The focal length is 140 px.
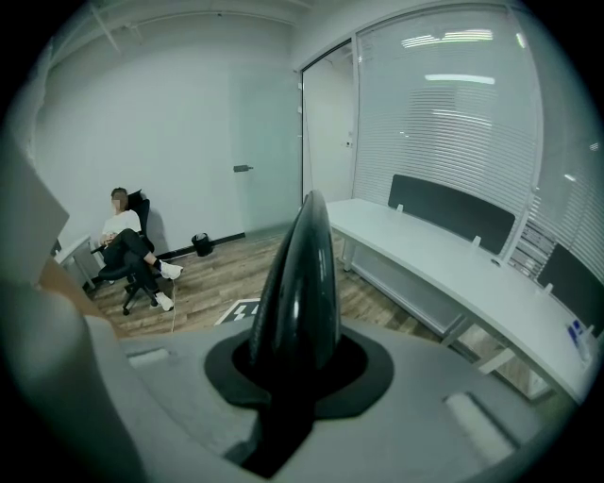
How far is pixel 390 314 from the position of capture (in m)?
0.99

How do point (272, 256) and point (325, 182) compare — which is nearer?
point (272, 256)

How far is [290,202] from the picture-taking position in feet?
6.43

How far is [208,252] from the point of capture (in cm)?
170.4

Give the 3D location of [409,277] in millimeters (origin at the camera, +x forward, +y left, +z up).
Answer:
(409, -358, -120)

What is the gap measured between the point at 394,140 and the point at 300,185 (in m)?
1.36

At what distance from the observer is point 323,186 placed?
242.6cm

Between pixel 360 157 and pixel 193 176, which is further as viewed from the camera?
pixel 193 176

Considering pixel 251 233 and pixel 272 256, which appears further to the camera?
pixel 251 233

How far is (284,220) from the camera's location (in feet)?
6.71

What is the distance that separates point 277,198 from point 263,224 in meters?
0.40

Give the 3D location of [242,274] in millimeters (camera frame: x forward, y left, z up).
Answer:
(1417, 649, -334)

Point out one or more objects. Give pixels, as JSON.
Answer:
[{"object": "office chair", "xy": [142, 211]}]

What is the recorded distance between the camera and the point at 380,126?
0.79 m

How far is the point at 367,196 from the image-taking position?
3.552ft

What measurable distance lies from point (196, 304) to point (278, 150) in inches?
74.69

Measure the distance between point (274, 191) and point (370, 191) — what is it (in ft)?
3.98

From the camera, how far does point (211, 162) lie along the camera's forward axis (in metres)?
1.36
